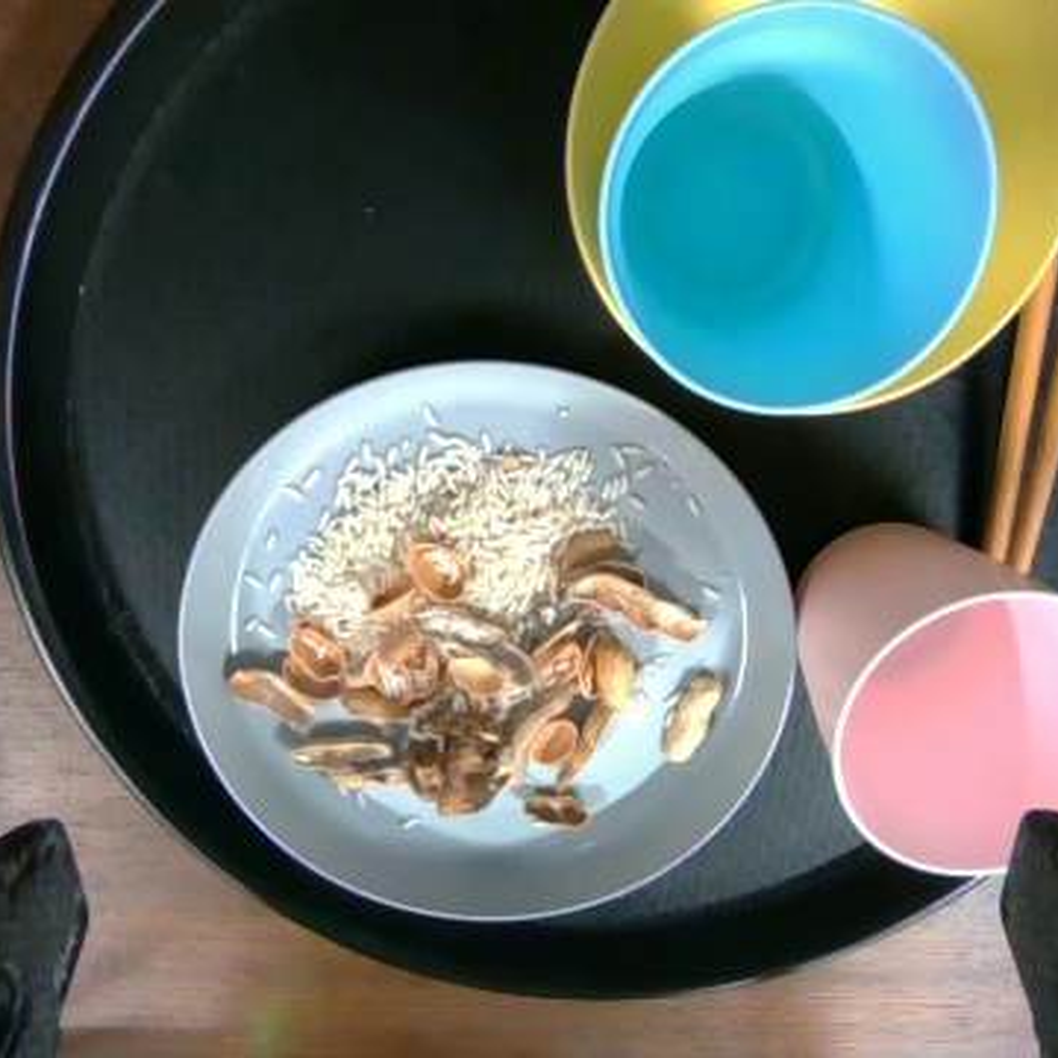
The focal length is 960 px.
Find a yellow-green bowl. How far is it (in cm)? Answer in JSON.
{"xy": [1030, 107], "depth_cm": 22.1}
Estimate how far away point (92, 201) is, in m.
0.261
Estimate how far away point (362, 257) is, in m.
0.271
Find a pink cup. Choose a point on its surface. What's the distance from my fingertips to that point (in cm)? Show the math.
Where the fingertips would meet: at (543, 868), depth ≈ 9.5 cm
Pink cup: at (977, 680), depth ≈ 26.1 cm
Ahead = object depth - fingertip depth = 26.1 - 9.5 = 16.6 cm
Right of the fingertips ≈ 11.7 cm
Down from the fingertips ≈ 0.7 cm
Straight-line distance = √(ahead² + right² + down²) = √(16.6² + 11.7² + 0.7²) = 20.3 cm
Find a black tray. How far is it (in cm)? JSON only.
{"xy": [286, 233], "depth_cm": 26.9}
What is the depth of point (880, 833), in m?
0.240
